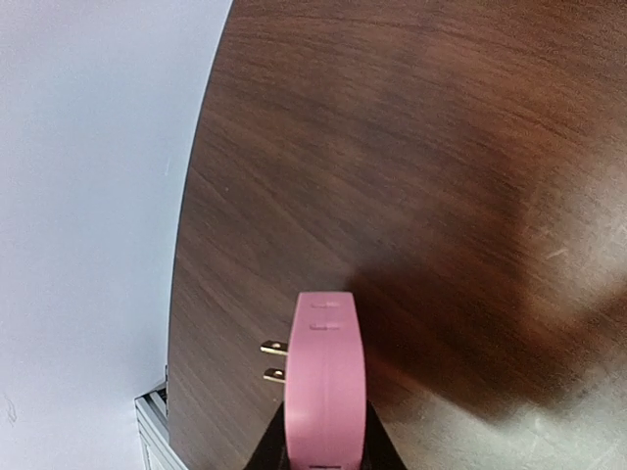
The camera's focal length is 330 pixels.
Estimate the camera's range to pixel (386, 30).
Pixel (386, 30) sits about 3.6 inches away.

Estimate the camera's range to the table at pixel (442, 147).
The table at pixel (442, 147) sits about 3.5 inches away.

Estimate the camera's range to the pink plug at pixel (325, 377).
The pink plug at pixel (325, 377) sits about 2.4 inches away.

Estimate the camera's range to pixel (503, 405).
Pixel (503, 405) sits about 3.4 inches away.

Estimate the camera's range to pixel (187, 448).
Pixel (187, 448) sits about 9.7 inches away.

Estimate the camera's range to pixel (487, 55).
Pixel (487, 55) sits about 3.0 inches away.

